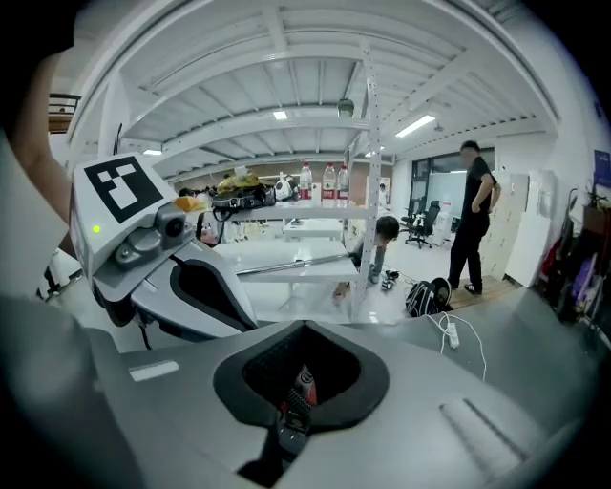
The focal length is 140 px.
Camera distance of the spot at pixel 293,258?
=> 100.3 centimeters
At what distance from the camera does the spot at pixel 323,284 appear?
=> 153.2 centimeters
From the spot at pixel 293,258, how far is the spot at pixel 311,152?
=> 89.3 centimeters
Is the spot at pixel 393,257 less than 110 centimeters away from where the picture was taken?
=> no
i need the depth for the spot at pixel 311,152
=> 109.3 centimeters
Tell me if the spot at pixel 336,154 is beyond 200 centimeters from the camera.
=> no
